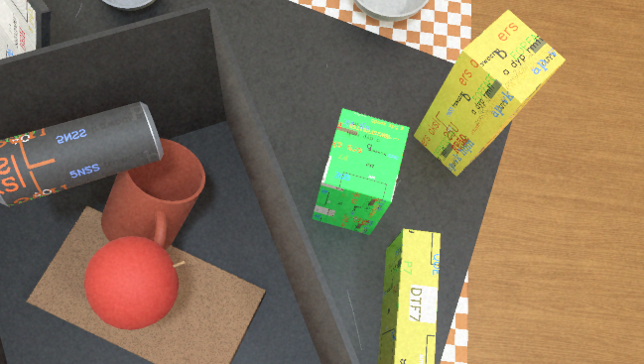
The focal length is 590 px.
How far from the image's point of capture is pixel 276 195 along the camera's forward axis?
19.54 inches

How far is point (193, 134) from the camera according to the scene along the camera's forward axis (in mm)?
691

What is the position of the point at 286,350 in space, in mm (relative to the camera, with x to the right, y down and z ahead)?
(-38, 177, 619)

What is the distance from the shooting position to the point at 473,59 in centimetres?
53.5

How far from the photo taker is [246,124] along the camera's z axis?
52.4 centimetres

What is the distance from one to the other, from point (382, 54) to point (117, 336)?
0.45m

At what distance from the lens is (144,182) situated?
2.032ft

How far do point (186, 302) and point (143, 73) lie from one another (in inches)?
8.96

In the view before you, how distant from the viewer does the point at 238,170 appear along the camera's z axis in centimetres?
68.1

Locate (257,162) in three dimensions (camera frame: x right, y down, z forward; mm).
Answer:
(-59, -18, 543)

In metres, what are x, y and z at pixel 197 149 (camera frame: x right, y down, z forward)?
(-0.142, -0.037, 0.686)

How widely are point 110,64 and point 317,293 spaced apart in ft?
0.86

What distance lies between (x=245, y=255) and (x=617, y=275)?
1.39 metres

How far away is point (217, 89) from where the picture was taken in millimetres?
626

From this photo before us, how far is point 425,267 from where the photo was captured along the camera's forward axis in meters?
0.57

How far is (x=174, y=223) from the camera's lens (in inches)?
22.37
